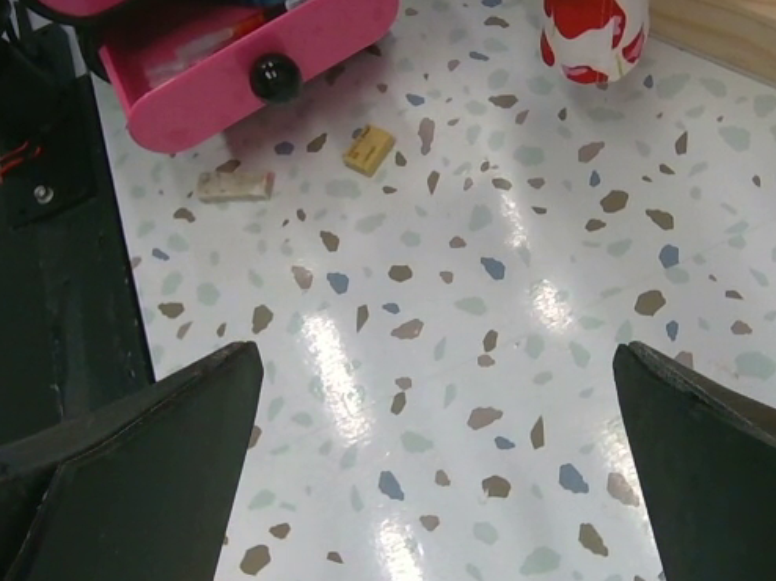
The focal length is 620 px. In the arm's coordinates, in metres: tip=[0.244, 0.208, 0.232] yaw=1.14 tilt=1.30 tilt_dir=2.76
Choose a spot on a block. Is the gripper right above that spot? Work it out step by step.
Block: pixel (373, 143)
Where the gripper would land: (507, 472)
Gap right in the image ≈ -0.081 m
Gap up in the image ≈ 0.220 m
Image right, in the arm's axes = (cos(yaw), sin(yaw)) = (cos(1.14), sin(1.14)) = (0.418, 0.909)
Image up, in the arm's axes = (-sin(yaw), cos(yaw)) = (-0.909, 0.418)
Move = gap right * image right + gap up * image up = -0.081 * (0.418, 0.909) + 0.220 * (-0.909, 0.418) = (-0.234, 0.018) m
Goal = tip + move = (0.244, 0.208) + (-0.234, 0.018) = (0.010, 0.226) m
Distance to move = sqrt((-0.234)^2 + 0.018^2) = 0.235 m
Lined up (within 0.02 m)? 0.235 >= 0.02, so no
